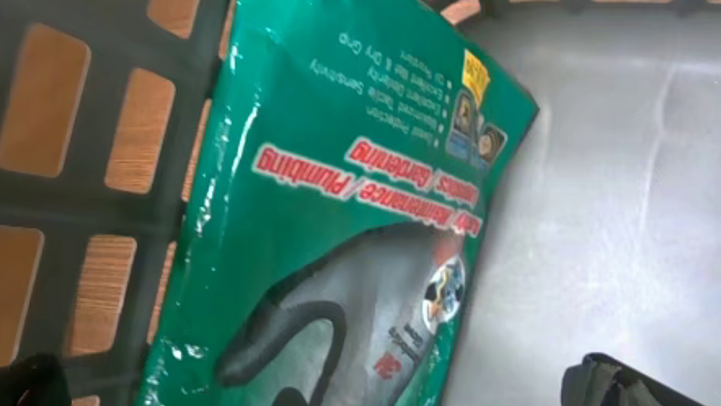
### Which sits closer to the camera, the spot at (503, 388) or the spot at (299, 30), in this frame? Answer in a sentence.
The spot at (299, 30) is closer to the camera.

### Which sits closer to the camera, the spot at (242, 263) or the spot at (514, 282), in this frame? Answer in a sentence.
The spot at (242, 263) is closer to the camera.

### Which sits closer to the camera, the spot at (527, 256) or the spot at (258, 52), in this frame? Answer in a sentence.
The spot at (258, 52) is closer to the camera.

